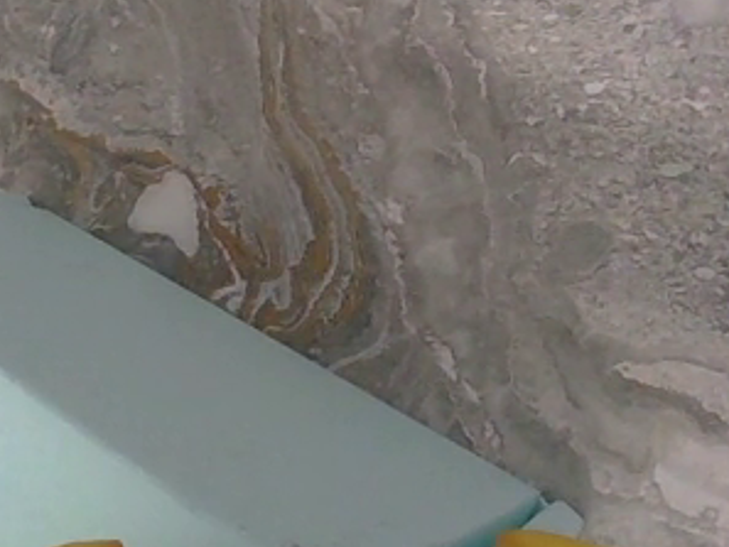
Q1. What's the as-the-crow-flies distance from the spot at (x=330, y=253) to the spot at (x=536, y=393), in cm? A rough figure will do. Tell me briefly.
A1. The straight-line distance between the spot at (x=330, y=253) and the spot at (x=536, y=393) is 5 cm.

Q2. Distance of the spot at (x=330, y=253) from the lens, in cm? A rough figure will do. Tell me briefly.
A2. The spot at (x=330, y=253) sits 21 cm from the camera.

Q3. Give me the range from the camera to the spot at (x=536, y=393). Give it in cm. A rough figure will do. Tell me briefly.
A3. In camera coordinates, the spot at (x=536, y=393) has a depth of 19 cm.

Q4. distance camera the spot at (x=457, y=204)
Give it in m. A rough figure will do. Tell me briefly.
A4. The distance from the camera to the spot at (x=457, y=204) is 0.20 m.

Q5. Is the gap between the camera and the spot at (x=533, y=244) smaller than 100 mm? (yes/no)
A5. No

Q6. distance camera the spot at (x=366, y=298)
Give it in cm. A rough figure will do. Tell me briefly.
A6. The spot at (x=366, y=298) appears at a camera distance of 21 cm.

